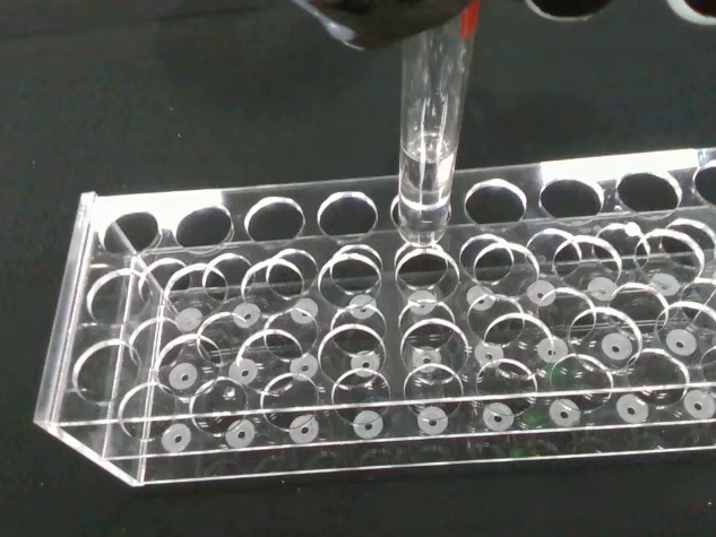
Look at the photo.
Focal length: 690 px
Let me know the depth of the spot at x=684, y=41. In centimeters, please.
approximately 35.0 cm

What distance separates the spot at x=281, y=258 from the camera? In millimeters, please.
approximately 221 mm

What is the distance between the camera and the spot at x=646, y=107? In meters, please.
approximately 0.330 m

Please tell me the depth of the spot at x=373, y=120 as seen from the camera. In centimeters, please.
approximately 33.6 cm

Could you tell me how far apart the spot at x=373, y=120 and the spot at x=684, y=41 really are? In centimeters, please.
approximately 16.3 cm

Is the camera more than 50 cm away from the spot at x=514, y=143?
no

